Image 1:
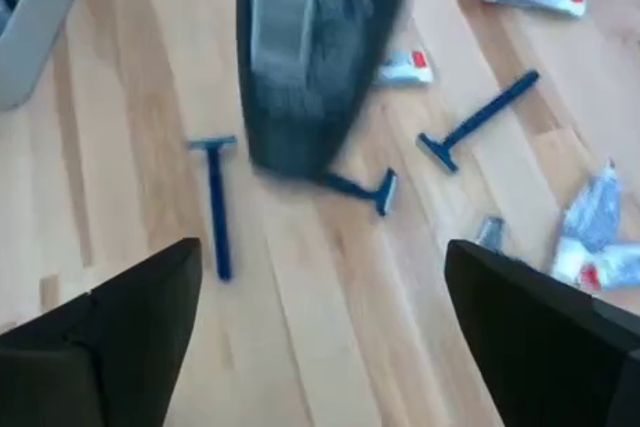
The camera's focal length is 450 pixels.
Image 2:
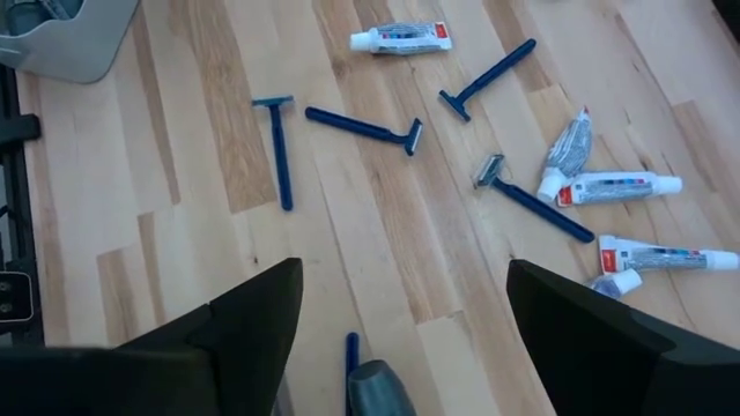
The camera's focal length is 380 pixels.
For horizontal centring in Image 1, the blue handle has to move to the left.
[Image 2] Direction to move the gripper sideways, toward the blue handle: right.
